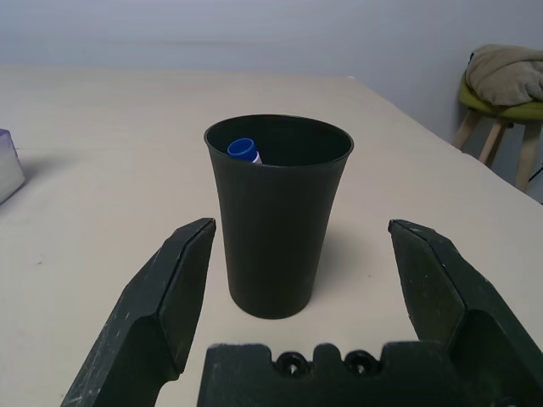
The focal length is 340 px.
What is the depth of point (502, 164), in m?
1.817
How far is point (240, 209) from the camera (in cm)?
17.9
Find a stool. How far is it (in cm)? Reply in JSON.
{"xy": [502, 109], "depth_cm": 126.6}
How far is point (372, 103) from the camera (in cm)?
75.3
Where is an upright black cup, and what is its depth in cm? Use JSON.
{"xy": [278, 220], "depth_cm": 17.6}
